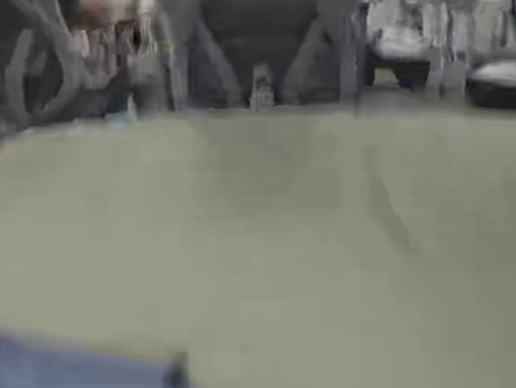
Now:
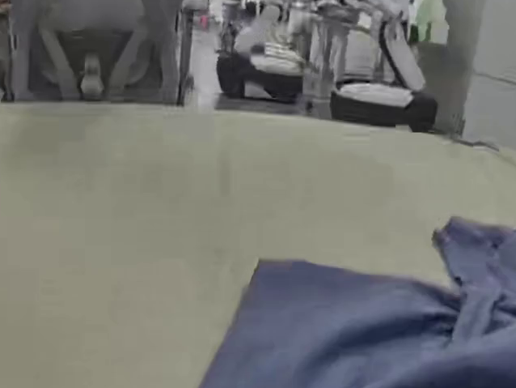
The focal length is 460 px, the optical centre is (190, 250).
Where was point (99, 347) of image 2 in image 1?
out of view
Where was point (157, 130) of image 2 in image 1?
[388, 146]
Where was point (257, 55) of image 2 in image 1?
[380, 40]
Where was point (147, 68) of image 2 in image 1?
[324, 72]
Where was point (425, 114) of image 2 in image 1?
out of view
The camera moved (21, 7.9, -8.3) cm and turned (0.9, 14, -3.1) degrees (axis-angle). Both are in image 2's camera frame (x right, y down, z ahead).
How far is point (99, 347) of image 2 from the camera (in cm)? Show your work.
Match in image 1: out of view, so can't triangulate
Depth by eye ≈ 31.4 cm
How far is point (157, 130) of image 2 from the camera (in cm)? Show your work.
Match in image 1: (388, 146)
Lens distortion: too large to triangulate
Depth by eye ≈ 82.2 cm
